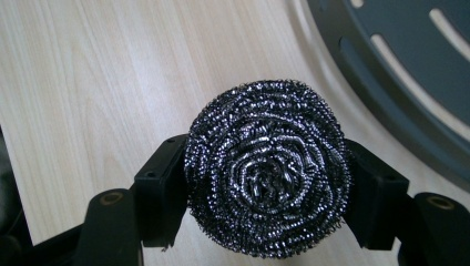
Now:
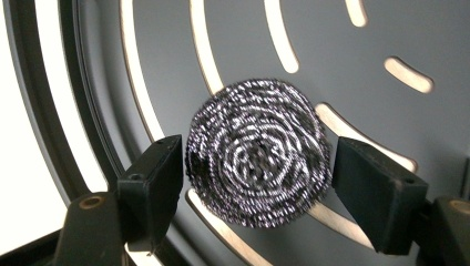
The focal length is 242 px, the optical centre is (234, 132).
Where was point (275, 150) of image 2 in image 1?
moved
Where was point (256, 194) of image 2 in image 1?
moved
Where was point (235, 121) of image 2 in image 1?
moved
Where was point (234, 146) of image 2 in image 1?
moved
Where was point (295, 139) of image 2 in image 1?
moved
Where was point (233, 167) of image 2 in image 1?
moved
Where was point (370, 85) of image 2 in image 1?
out of view
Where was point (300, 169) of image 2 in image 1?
moved
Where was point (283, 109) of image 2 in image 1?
moved
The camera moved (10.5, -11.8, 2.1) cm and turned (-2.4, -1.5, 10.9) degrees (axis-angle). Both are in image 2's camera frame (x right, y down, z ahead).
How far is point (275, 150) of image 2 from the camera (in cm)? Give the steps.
Match in image 1: it moved, so can't triangulate
Estimated depth ≈ 6.2 cm
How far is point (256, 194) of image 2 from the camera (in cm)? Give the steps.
Match in image 1: it moved, so can't triangulate
Estimated depth ≈ 6.3 cm
